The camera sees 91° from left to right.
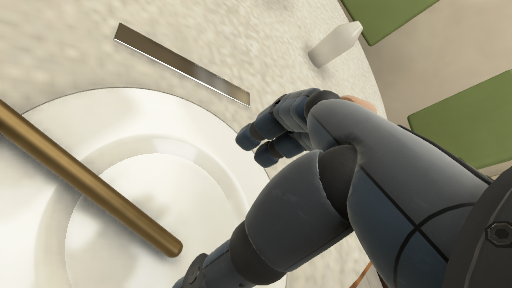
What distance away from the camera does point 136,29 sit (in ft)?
0.93

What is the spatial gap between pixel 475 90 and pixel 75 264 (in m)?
1.53

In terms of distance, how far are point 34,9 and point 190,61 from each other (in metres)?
0.15

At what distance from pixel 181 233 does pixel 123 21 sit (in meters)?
0.23

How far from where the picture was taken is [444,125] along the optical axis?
1.20 m

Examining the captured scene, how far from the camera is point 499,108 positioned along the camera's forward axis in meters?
1.06

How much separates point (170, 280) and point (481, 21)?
2.04 meters

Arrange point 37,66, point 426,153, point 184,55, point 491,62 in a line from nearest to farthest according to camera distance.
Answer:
1. point 426,153
2. point 37,66
3. point 184,55
4. point 491,62

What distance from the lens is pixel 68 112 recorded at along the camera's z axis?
18.7 centimetres

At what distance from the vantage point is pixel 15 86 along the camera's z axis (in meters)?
0.19

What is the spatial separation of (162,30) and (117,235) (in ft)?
0.79

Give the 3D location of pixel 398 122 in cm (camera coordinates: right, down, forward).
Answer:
(99.0, -14.9, 176.7)

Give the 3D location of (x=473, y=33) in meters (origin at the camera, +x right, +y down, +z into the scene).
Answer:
(1.278, -0.649, 1.494)

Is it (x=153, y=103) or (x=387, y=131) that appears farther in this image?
(x=153, y=103)

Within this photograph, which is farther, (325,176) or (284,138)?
(284,138)

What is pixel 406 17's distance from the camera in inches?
52.91

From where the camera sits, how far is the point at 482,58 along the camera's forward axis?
1.46 meters

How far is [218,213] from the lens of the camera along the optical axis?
0.824ft

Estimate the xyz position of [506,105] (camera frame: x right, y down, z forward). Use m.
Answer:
(1.027, -0.158, 1.043)

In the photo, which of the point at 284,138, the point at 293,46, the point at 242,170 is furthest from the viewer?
the point at 293,46

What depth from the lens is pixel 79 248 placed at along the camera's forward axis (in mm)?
169

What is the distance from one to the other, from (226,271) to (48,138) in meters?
0.15
